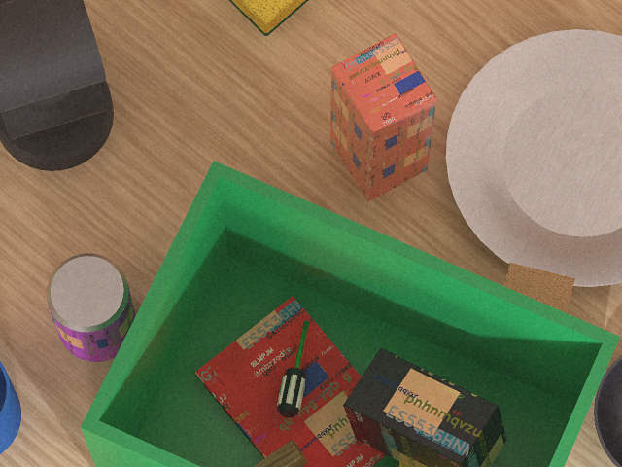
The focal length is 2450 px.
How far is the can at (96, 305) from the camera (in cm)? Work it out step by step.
Physical span ~ 7.1 cm
Opposite edges: (54, 320), (129, 294)
Span in pixels = sqrt((129 - 54)**2 + (320 - 294)**2) = 79 px
Distance = focal length * physical span / span in pixels = 2450 * 7.1 / 79 = 220.2 cm
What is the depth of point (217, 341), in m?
2.289
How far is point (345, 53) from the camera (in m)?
2.383
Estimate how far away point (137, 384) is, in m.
2.145
